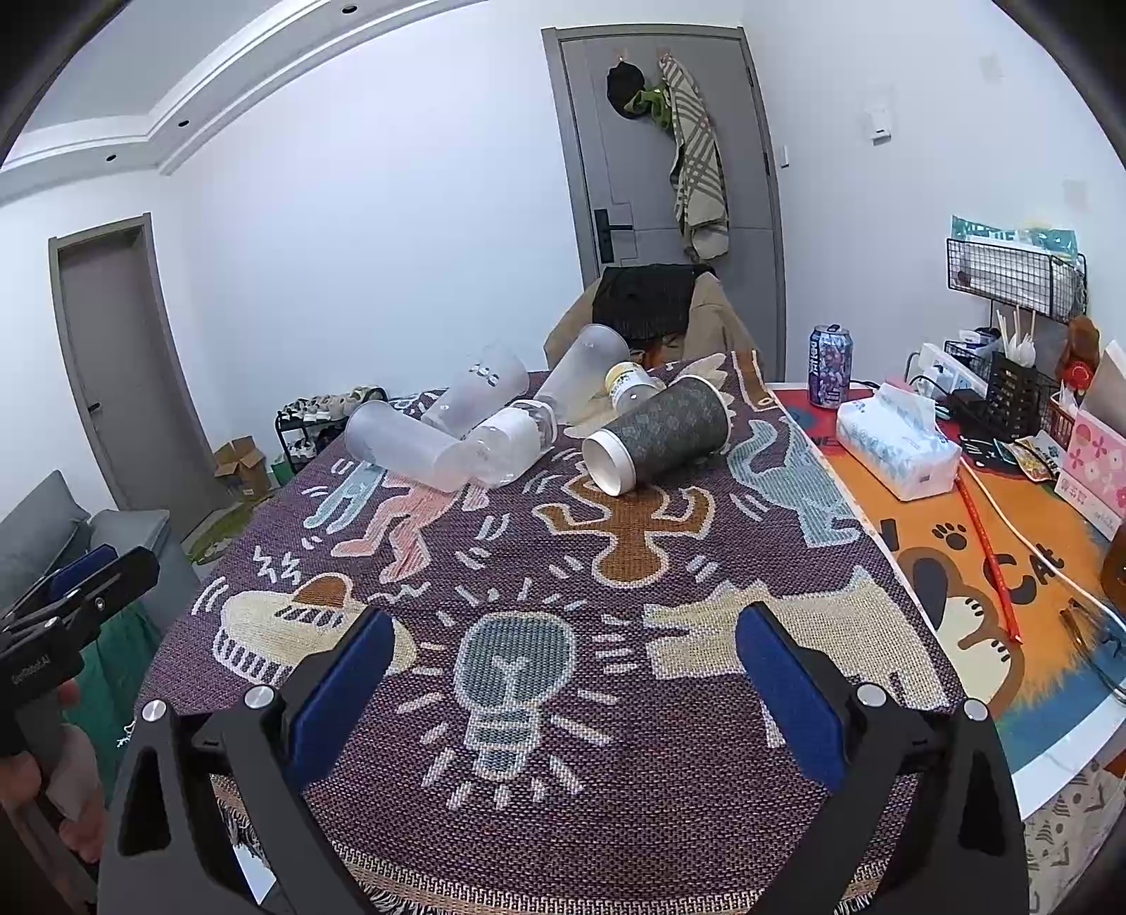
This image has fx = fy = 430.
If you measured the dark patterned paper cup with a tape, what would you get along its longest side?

About 151 mm

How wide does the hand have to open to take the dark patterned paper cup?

About 69 mm

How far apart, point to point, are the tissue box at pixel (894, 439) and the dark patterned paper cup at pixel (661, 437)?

About 243 mm

